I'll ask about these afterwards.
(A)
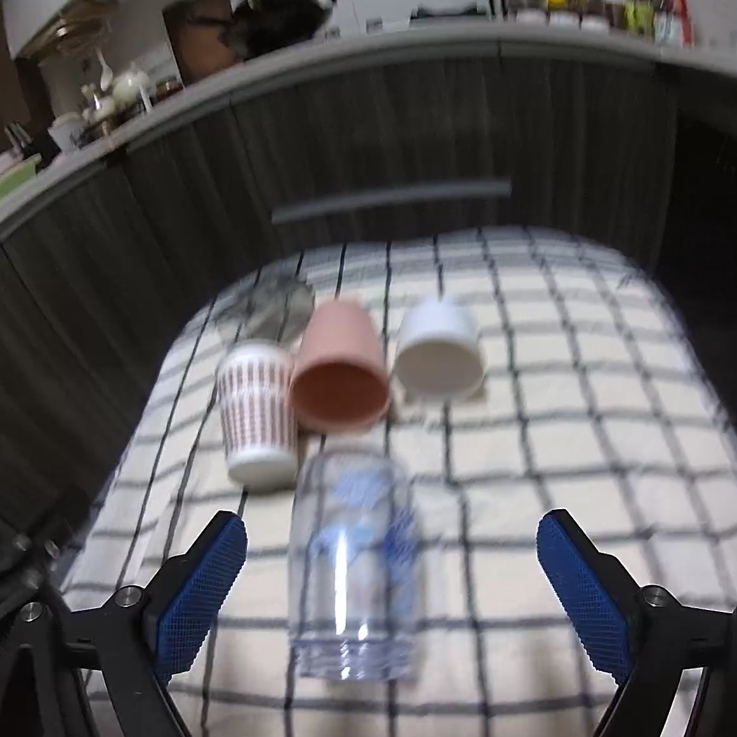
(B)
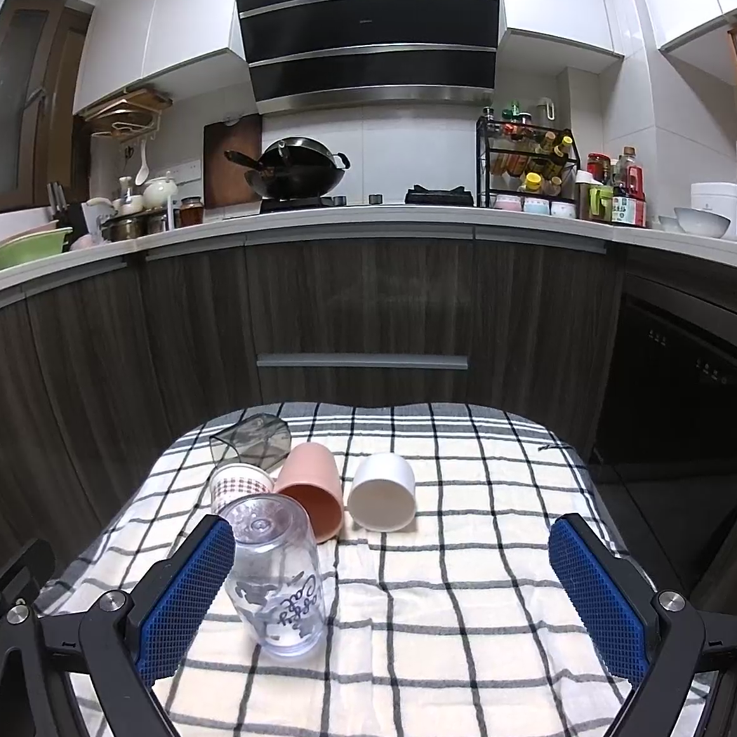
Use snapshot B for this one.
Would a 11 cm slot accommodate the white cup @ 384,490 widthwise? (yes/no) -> Yes.
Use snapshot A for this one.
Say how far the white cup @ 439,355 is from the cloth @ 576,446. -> Looks like 12.0 cm.
